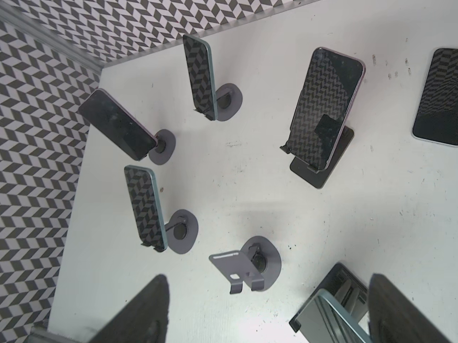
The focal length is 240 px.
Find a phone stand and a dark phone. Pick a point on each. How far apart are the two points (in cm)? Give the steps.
Phone stand: pixel (251, 265), depth ≈ 35.3 cm
Dark phone: pixel (335, 75), depth ≈ 30.0 cm
Gap in the image plane ≈ 26.8 cm
Depth gap = 35.3 - 30.0 = 5.3 cm
Total distance = √(gap in the image plane² + depth gap²) = √(26.8² + 5.3²) = 27.3 cm
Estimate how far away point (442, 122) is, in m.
0.366
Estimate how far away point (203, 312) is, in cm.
45.3
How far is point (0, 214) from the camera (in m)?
0.584
